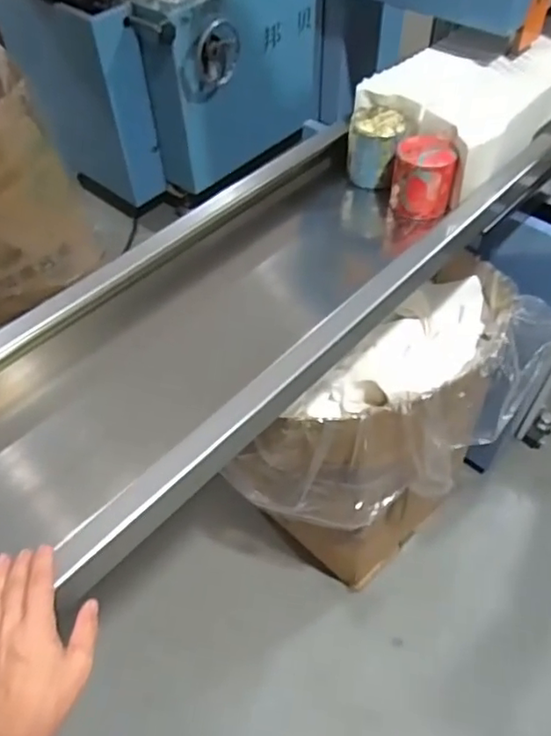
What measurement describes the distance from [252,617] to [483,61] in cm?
123.4

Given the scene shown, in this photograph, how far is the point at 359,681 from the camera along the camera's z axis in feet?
4.299

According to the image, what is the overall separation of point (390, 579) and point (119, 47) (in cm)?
169.0

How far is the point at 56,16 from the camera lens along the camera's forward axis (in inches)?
67.28

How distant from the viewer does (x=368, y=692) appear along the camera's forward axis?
129.7 centimetres

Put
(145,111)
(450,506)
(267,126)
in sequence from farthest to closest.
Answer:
1. (267,126)
2. (145,111)
3. (450,506)

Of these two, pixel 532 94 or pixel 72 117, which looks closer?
pixel 532 94

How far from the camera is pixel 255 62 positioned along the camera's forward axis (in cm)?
201.0

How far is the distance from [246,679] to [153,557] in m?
0.354

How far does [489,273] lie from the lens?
1.105m

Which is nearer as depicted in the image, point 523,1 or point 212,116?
point 523,1

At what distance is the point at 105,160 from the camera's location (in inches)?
82.96

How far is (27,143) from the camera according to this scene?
1599mm

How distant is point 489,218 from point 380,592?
0.905 metres

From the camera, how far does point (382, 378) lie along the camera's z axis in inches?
42.58

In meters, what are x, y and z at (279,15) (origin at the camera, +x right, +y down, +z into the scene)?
(0.014, -1.169, 1.950)

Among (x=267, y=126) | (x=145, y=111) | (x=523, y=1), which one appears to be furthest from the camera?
(x=267, y=126)

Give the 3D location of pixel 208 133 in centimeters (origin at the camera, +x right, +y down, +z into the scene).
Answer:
(-23.4, -82.0, 205.0)

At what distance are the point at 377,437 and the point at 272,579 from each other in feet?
2.161

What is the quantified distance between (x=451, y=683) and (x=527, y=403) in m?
0.707

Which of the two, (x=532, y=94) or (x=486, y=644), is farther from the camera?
(x=486, y=644)

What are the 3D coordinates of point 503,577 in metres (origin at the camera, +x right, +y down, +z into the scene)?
(0.533, 0.490, 1.367)

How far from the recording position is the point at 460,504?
1462 mm
